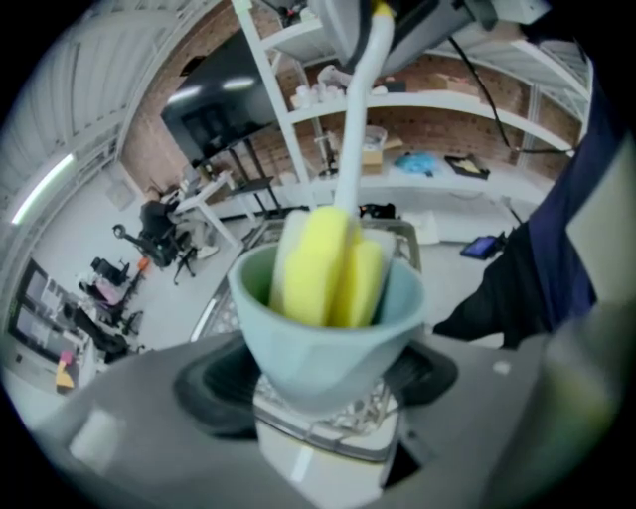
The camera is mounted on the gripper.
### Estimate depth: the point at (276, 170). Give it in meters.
about 1.498 m

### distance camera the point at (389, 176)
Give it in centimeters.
about 74.2 cm

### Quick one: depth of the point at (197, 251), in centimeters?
about 189.8 cm

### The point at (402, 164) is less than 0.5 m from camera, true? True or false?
false

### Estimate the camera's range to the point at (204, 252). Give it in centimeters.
about 163.9 cm

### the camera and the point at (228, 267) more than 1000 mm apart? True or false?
true

